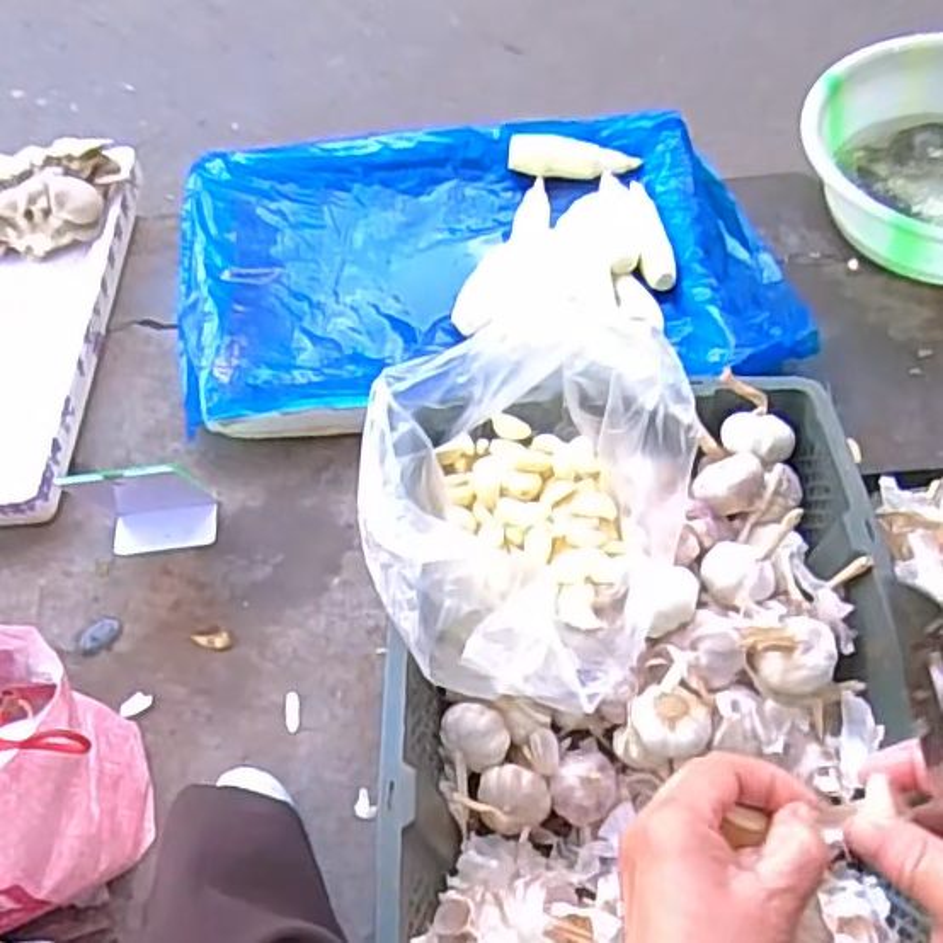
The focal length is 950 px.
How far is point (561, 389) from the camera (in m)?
0.600
